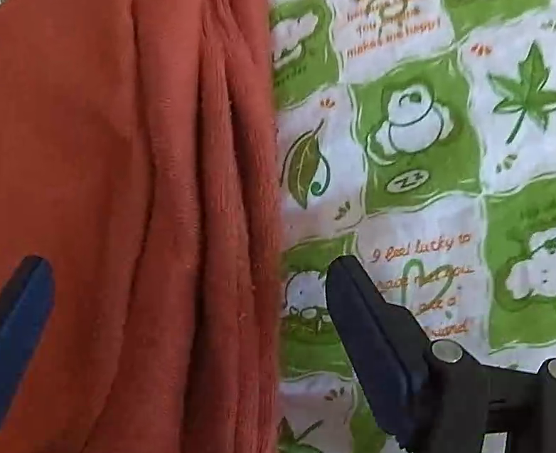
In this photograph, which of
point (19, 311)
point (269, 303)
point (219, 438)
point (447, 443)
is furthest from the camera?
point (269, 303)

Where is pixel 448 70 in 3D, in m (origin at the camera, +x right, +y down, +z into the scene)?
(0.058, -0.048, 0.130)

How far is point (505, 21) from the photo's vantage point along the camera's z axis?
0.122m

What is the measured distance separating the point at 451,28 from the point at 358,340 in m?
0.104

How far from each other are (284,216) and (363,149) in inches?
1.43

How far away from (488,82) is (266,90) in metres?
0.077

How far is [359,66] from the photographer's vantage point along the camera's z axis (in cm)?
14.3

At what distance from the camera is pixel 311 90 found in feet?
0.498

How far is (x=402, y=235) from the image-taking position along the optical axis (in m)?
0.134

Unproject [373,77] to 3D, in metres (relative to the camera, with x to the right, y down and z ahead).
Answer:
(0.034, -0.049, 0.141)

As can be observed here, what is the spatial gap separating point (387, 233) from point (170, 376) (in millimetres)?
77

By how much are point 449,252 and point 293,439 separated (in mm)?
74

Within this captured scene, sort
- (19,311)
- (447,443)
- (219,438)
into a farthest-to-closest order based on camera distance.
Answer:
(219,438), (19,311), (447,443)

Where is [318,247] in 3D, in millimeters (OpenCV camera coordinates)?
(14, 7, 148)

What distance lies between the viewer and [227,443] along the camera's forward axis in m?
0.111

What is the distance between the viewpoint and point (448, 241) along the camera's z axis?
126 millimetres

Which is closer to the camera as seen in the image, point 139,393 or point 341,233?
point 139,393

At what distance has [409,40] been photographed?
0.136 meters

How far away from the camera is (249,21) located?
0.154 meters

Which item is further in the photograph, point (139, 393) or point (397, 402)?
point (139, 393)

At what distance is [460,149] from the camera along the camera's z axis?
12.7 cm

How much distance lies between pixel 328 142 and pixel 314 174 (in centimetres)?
1.2
